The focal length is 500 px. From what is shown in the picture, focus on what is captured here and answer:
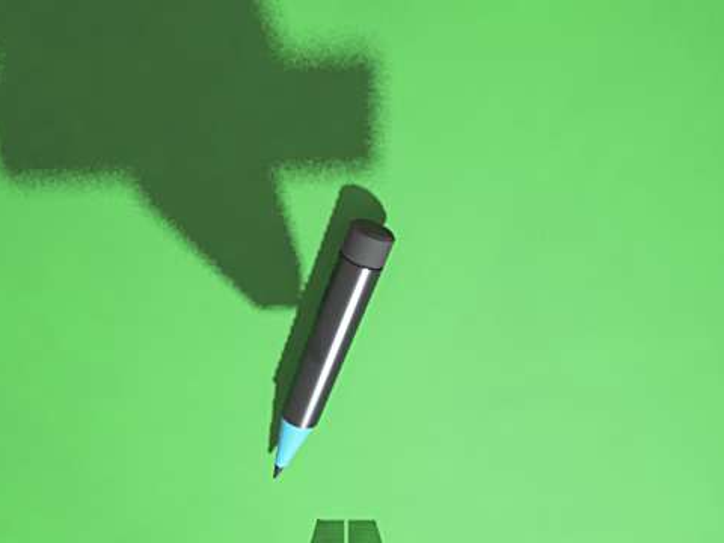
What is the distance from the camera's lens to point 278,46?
12.3 centimetres

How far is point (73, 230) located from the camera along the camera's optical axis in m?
0.140

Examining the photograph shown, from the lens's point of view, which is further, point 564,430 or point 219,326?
point 564,430

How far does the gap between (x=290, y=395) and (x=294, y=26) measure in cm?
10.4

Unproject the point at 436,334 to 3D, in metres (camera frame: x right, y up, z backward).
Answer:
(0.023, -0.020, -0.160)

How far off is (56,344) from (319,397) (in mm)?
86

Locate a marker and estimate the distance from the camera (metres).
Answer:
[332,332], 0.143 metres

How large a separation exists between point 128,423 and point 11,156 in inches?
3.68

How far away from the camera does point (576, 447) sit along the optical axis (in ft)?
0.600

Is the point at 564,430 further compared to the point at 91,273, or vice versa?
the point at 564,430

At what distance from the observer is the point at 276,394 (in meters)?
0.167

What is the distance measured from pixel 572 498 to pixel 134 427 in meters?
0.162

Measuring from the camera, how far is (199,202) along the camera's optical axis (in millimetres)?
138

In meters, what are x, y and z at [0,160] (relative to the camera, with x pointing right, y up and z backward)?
(-0.098, 0.030, -0.130)

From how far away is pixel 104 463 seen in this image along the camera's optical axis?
0.176 metres

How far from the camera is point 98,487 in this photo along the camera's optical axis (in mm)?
181

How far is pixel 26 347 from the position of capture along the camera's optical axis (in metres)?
0.155
